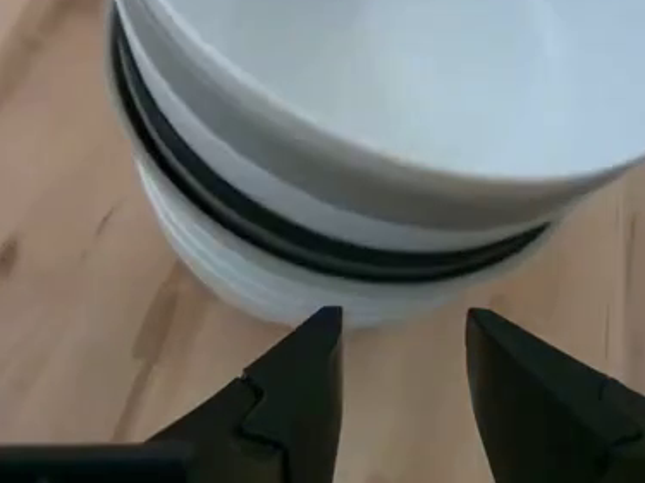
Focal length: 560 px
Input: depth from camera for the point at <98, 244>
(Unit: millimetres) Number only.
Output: 246
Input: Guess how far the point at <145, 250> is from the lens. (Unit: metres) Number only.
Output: 0.251
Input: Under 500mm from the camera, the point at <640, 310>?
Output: yep
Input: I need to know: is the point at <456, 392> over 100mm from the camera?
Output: yep
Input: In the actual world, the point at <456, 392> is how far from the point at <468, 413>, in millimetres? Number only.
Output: 11
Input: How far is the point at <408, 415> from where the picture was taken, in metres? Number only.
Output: 0.254
